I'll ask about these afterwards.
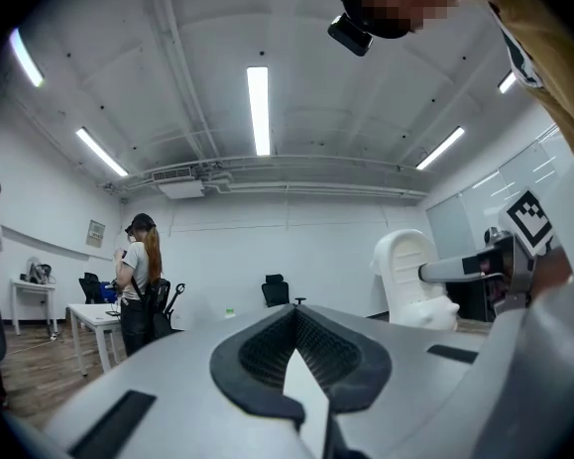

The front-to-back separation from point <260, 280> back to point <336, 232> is 0.42 metres.
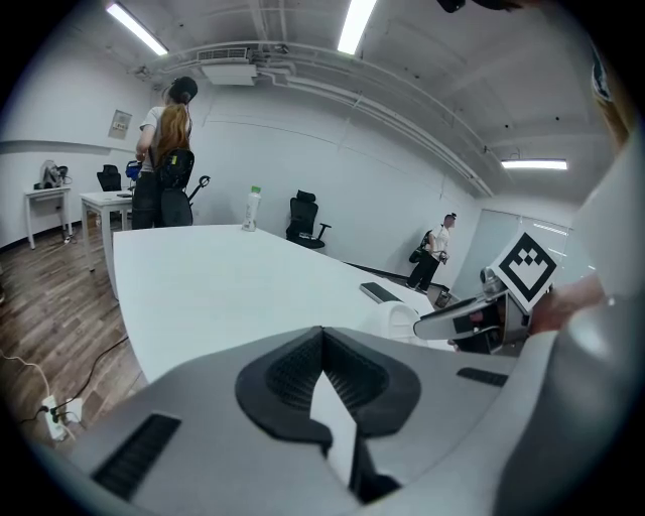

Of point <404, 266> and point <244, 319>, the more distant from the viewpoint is point <404, 266>.
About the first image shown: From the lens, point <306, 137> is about 2.80 metres away.
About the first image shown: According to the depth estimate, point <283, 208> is 3.23 metres from the camera.
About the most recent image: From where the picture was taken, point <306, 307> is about 0.27 metres away.
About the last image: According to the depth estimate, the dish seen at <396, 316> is 0.21 metres from the camera.
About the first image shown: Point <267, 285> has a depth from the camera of 2.51 metres.
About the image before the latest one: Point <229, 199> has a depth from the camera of 3.21 metres.
